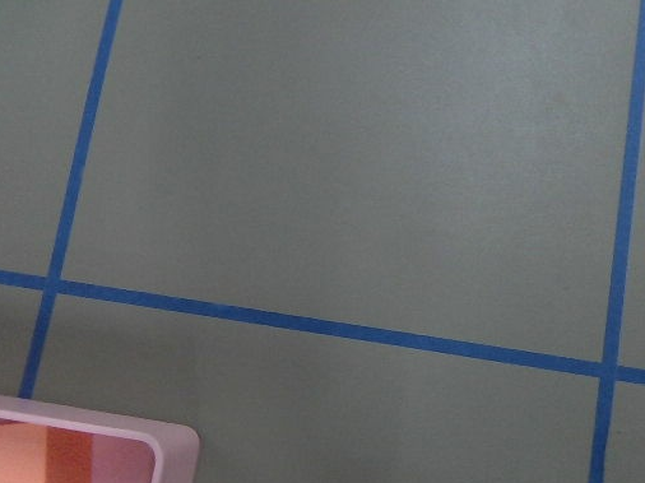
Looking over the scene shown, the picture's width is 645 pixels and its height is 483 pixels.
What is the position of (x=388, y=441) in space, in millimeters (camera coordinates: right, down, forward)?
(44, 134, 388)

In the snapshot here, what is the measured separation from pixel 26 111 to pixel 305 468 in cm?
33.5

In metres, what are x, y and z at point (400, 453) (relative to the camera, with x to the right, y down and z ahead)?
(0.052, 0.141, 0.386)

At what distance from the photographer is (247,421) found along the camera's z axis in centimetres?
39.8

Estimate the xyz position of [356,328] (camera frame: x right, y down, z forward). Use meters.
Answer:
(0.023, 0.060, 0.405)

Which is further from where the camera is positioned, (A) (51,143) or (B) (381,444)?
(A) (51,143)

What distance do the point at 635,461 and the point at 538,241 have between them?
0.516ft

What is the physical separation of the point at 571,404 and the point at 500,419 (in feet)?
0.159

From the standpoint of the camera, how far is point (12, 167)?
0.448m

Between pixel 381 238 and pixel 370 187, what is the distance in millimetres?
38

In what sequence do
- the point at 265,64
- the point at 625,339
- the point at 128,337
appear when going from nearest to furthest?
1. the point at 625,339
2. the point at 128,337
3. the point at 265,64

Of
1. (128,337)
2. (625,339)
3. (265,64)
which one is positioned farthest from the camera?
(265,64)

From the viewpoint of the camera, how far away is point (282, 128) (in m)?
0.436

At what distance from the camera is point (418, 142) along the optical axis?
0.425 metres

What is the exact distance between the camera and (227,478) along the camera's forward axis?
1.286ft

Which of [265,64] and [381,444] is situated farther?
[265,64]

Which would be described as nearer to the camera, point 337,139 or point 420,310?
point 420,310

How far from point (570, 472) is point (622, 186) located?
19.8cm

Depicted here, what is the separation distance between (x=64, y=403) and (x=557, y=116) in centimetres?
40.3

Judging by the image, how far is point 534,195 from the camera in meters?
0.411

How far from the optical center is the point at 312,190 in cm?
42.5

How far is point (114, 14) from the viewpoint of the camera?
465 mm

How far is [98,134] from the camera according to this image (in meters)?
0.447
